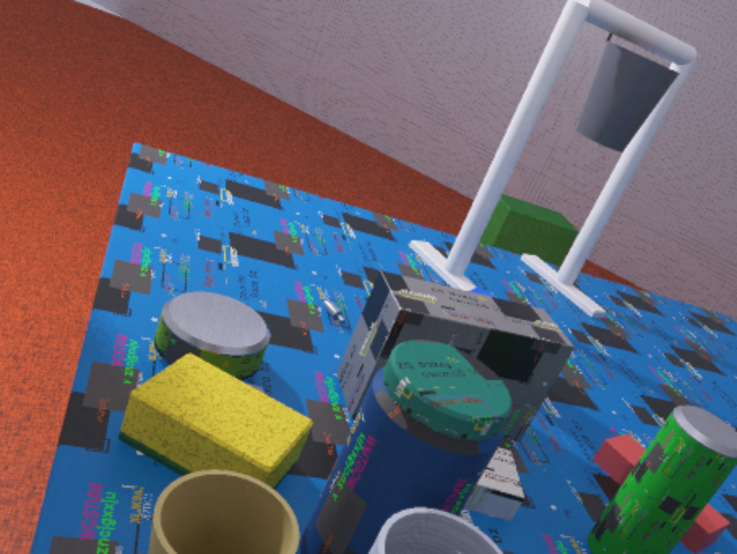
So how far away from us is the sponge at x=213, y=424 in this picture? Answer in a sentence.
The photo places the sponge at x=213, y=424 at a depth of 44.4 cm.

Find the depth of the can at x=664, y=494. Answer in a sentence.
In this image, the depth of the can at x=664, y=494 is roughly 47.9 cm.

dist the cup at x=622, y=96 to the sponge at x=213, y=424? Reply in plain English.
Straight-line distance, the cup at x=622, y=96 to the sponge at x=213, y=424: 60.0 cm.

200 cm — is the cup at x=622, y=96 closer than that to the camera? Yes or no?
Yes.

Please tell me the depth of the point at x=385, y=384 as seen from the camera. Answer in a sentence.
The camera's distance to the point at x=385, y=384 comes out to 37.0 cm.

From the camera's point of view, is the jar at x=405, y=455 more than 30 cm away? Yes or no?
Yes.

